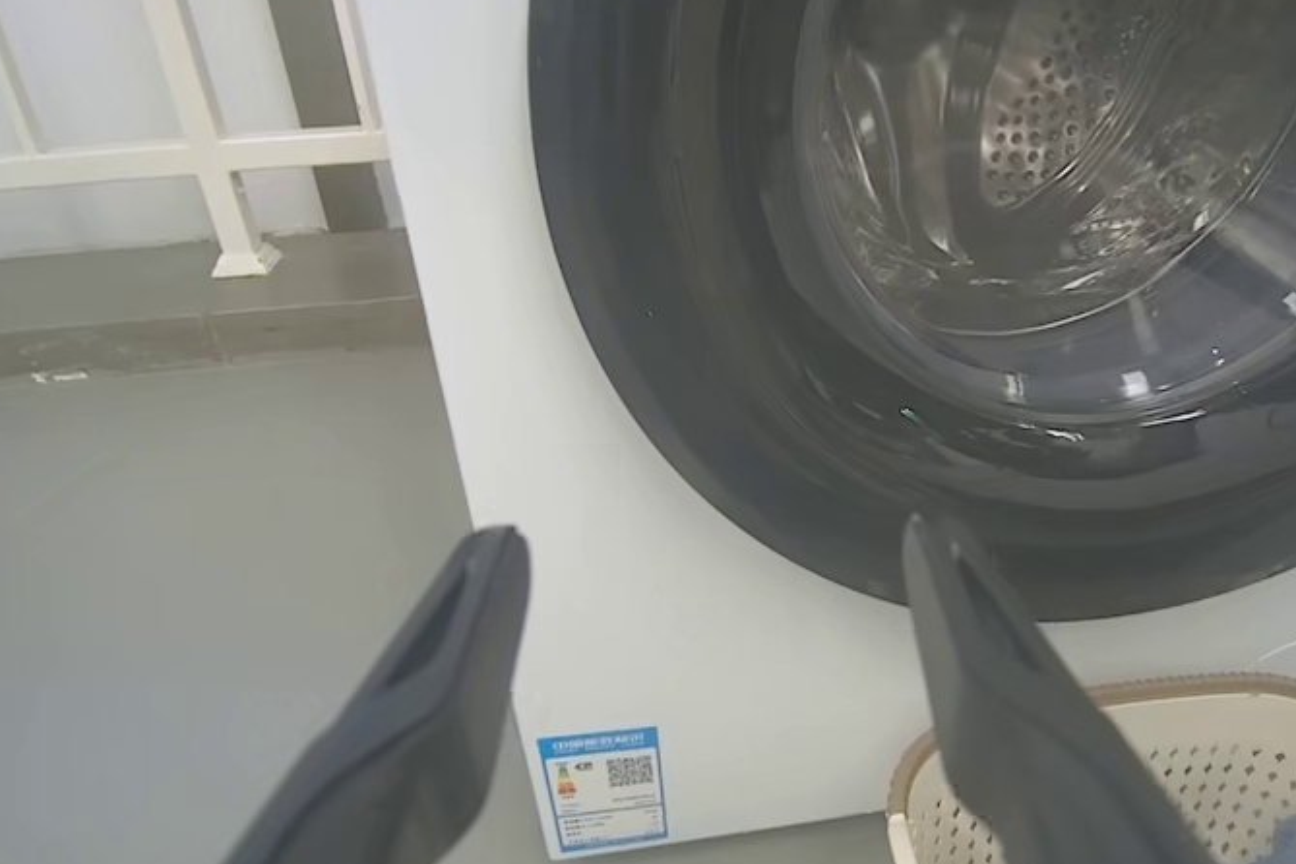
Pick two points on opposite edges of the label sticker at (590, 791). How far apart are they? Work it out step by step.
Physical size ≈ 6.0 cm
Edge pixels: (549, 796), (661, 785)
Apparent size = sqrt((661 - 549)^2 + (796 - 785)^2) = 113 px
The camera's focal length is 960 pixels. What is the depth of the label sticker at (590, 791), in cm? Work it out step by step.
Depth = focal length * physical size / apparent size = 960 * 6.0 / 113 = 51.0 cm
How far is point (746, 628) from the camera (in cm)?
47.5
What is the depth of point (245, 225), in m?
0.944
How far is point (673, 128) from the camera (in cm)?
33.7
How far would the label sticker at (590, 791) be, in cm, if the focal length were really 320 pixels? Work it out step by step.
Depth = focal length * physical size / apparent size = 320 * 6.0 / 113 = 17.0 cm
